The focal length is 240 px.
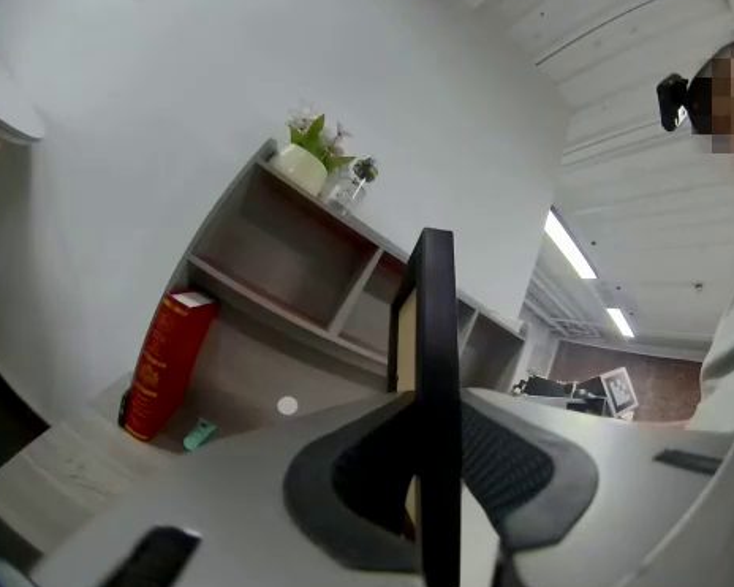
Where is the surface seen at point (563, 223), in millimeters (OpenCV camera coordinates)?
(1576, -560, 1462)

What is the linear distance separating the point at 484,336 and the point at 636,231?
91.54 inches

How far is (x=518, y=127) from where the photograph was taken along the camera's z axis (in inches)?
30.55

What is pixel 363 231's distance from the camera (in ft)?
1.564

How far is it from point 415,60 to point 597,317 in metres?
4.511

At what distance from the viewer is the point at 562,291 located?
2836 mm

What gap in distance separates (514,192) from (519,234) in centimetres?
17.9

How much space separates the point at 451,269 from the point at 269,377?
0.563 meters

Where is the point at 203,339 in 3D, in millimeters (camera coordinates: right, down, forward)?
(-357, 101, 490)

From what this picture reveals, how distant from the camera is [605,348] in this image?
3256 mm

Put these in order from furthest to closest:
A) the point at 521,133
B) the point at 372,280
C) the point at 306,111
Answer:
the point at 521,133, the point at 372,280, the point at 306,111

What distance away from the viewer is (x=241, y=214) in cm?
51.0

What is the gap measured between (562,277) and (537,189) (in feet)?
8.474

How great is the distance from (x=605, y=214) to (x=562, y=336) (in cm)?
355.3

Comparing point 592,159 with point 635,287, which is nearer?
point 592,159

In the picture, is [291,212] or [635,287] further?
[635,287]

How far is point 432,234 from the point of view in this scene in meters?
0.112

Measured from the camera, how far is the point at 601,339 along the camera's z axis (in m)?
3.315

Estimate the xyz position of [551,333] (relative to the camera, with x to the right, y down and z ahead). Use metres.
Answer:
(3.723, 0.896, 3.953)

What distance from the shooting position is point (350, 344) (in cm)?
48.4

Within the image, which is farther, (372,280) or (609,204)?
(609,204)

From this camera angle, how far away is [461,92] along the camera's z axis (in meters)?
0.673

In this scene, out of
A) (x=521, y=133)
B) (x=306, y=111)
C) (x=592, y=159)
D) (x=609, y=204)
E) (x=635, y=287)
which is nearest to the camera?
(x=306, y=111)
